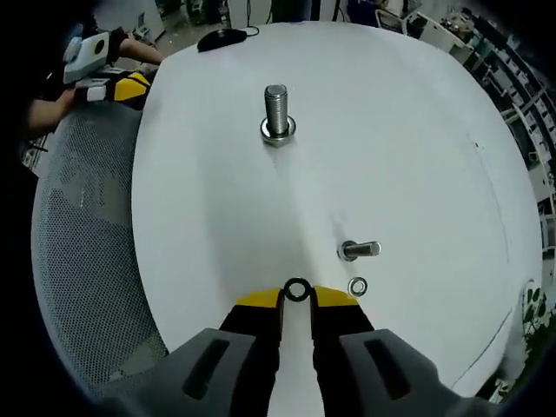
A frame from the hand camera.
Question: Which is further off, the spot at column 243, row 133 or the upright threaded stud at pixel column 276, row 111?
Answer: spot at column 243, row 133

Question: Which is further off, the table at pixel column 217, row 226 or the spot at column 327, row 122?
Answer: spot at column 327, row 122

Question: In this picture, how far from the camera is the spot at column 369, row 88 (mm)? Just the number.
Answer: 214

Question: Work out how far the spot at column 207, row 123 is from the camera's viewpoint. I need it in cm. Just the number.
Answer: 19.6

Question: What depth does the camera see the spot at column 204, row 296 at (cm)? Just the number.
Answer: 14.8

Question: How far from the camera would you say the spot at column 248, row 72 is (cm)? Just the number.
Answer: 22.2

